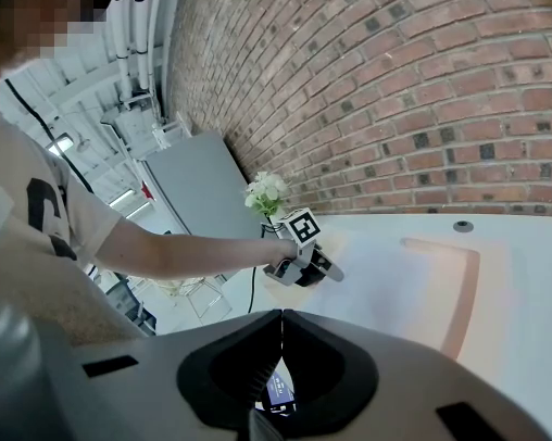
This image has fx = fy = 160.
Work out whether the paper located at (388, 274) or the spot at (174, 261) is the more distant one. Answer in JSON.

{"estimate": "paper located at (388, 274)"}

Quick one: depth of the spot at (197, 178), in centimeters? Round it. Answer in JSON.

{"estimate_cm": 95}

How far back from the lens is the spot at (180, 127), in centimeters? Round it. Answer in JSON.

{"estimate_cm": 142}

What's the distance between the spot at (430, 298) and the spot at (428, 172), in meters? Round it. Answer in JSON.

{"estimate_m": 0.37}

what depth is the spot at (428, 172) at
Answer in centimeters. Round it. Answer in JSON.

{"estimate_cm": 37}

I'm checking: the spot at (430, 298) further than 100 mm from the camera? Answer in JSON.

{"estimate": true}

